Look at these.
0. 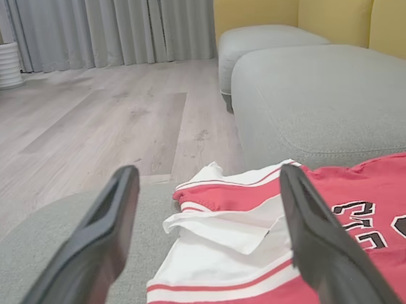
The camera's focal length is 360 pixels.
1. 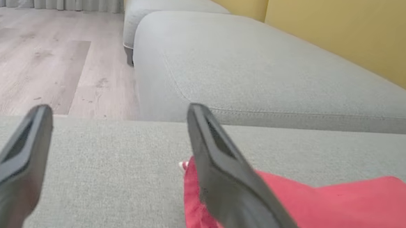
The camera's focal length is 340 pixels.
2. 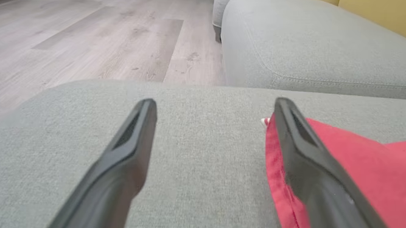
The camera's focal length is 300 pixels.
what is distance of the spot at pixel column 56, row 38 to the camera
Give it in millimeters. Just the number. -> 1694
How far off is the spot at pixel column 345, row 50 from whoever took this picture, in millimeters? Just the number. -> 671
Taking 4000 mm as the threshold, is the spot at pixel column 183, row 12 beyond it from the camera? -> No
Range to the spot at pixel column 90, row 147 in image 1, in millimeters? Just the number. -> 370
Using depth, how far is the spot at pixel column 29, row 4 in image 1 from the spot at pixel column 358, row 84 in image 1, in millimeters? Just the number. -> 3403
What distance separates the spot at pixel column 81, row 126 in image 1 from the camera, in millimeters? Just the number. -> 421
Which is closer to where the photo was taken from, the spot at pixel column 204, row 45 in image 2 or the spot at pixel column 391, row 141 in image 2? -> spot at pixel column 391, row 141 in image 2
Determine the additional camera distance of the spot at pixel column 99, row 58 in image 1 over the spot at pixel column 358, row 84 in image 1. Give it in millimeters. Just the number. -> 1114
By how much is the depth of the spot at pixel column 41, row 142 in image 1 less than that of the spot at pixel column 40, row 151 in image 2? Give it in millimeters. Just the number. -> 211
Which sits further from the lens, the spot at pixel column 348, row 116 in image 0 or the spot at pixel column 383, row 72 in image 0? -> spot at pixel column 383, row 72 in image 0
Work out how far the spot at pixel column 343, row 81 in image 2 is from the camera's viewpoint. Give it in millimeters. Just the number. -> 588
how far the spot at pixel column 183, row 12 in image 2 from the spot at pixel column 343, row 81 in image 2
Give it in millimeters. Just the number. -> 2155
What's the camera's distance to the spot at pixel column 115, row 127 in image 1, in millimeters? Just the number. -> 432
